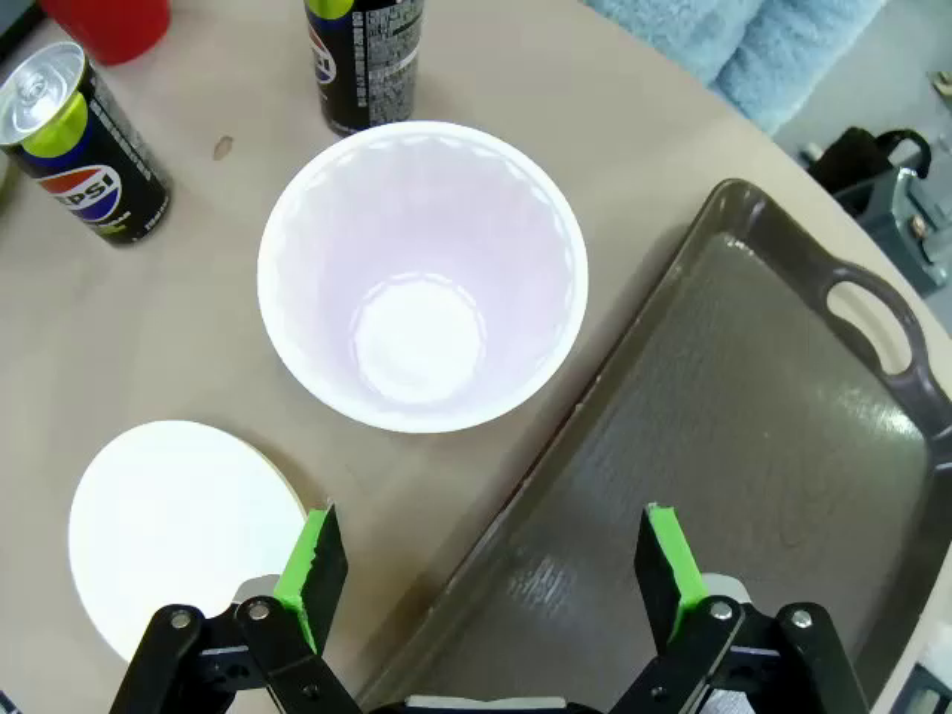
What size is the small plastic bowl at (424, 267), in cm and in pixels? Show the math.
Real size ~ 9.7 cm
Edges: (258, 277), (586, 277)
Size in pixels = 586 - 258 = 328 px
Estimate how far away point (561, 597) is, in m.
0.24
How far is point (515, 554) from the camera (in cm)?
24.2
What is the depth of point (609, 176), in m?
0.28
